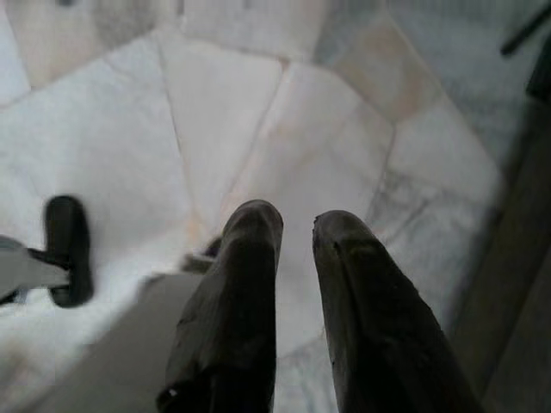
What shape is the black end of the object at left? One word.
Oblong

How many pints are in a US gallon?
There are eight pints in a US gallon.

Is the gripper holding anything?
No, the gripper's jaws are open and empty.

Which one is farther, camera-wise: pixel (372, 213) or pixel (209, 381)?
pixel (372, 213)

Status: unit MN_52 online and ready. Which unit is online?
MN_52

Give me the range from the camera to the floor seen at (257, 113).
about 0.642 m

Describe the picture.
Two dark gripper fingers point out over a pale floor of irregular marble pieces, with a black-ended grey object at the left.

